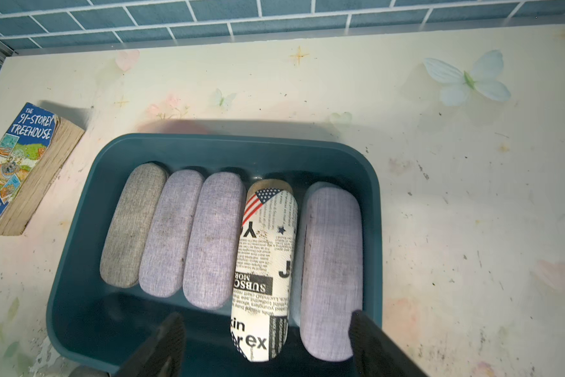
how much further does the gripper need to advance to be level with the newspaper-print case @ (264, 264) 10.5 cm from the fingertips.
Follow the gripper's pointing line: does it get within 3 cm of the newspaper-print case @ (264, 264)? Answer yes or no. No
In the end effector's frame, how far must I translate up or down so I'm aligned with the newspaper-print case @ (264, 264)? Move the gripper 6.8 cm down.
